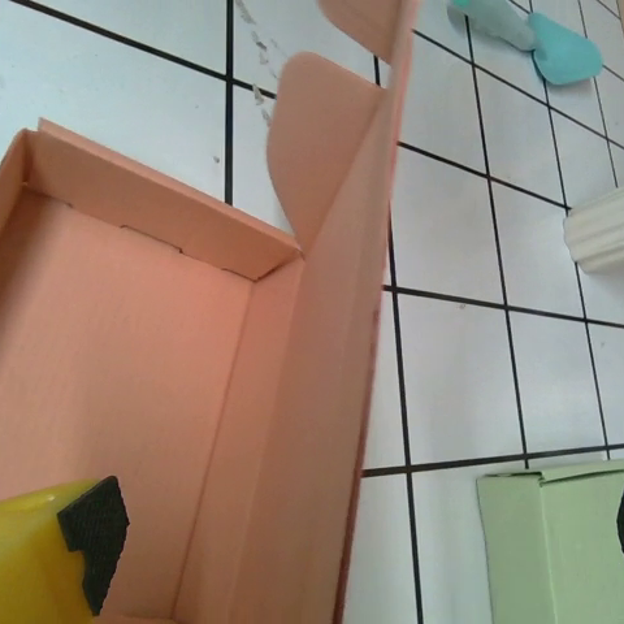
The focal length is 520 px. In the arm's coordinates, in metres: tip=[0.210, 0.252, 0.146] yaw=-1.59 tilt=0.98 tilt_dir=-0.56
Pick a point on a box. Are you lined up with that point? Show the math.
Box: at (142, 334)
Spot straight below the gripper: (156, 502)
Error right in the image: about -0.012 m
Error up in the image: about 0.064 m
Image right, in the arm's axes = (cos(yaw), sin(yaw)) = (cos(-1.59), sin(-1.59)) = (-0.019, -1.000)
Image up, in the arm's axes = (-sin(yaw), cos(yaw)) = (1.000, -0.019)
Move = error right * image right + error up * image up = -0.012 * (-0.019, -1.000) + 0.064 * (1.000, -0.019) = (0.064, 0.011) m
New position = tip + move = (0.210, 0.252) + (0.064, 0.011) = (0.274, 0.263) m
Distance to move = sqrt(0.064^2 + 0.011^2) = 0.065 m
Lined up (within 0.02 m)? 0.065 >= 0.02, so no
